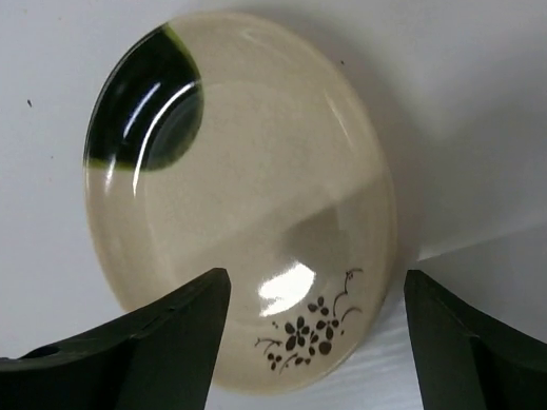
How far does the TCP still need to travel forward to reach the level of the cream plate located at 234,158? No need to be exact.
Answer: Looks like 0.05 metres.
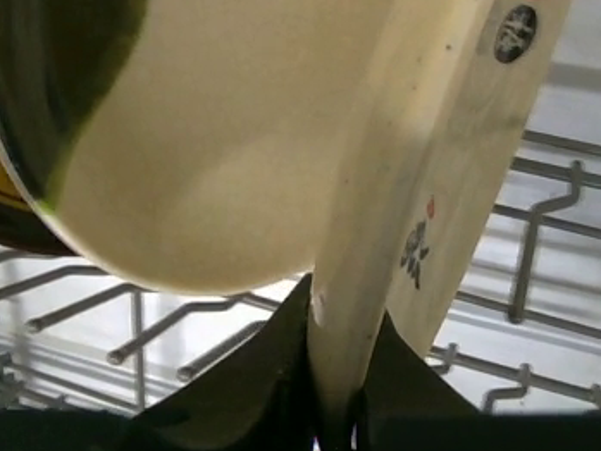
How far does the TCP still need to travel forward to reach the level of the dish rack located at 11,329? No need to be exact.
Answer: Looks like 0.09 metres.
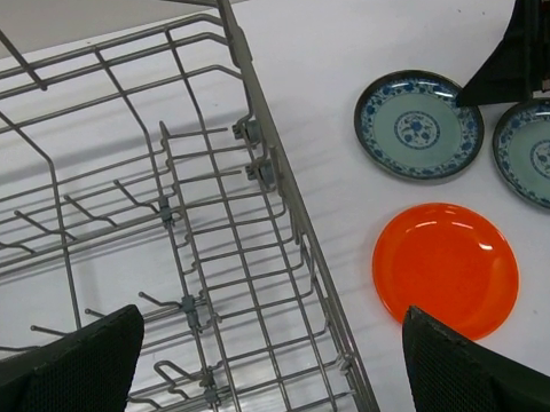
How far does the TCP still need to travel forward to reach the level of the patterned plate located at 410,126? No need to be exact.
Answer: Looks like 0.38 metres.
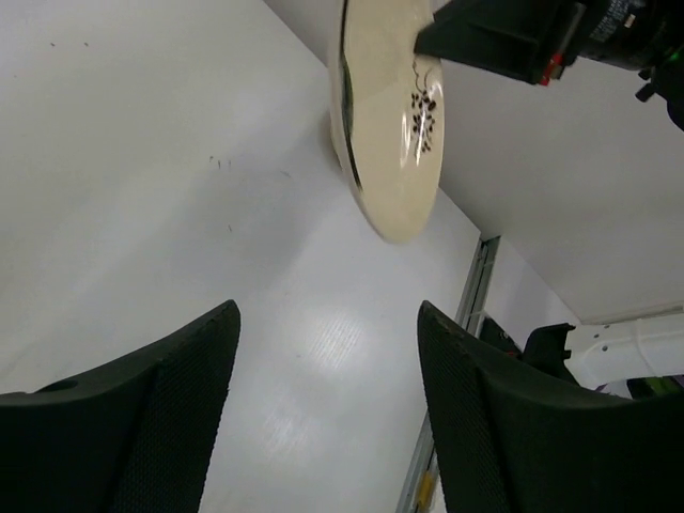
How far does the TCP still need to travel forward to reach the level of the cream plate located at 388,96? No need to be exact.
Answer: Looks like 0.15 metres.
